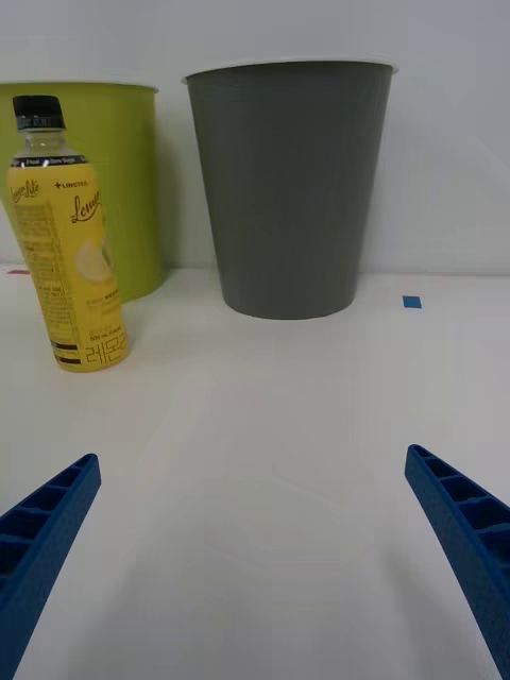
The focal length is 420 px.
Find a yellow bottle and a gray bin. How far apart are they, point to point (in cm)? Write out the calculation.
Yellow bottle: at (57, 206), depth ≈ 29.2 cm
Gray bin: at (289, 173), depth ≈ 37.4 cm
Gap in the image plane ≈ 17.9 cm
Depth gap = 37.4 − 29.2 = 8.2 cm
Distance = √(gap in the image plane² + depth gap²) = √(17.9² + 8.2²) = 19.7 cm
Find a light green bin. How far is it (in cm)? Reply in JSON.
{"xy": [117, 133], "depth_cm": 42.3}
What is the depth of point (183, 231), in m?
0.608
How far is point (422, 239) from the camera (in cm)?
55.6
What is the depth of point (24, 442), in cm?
27.9
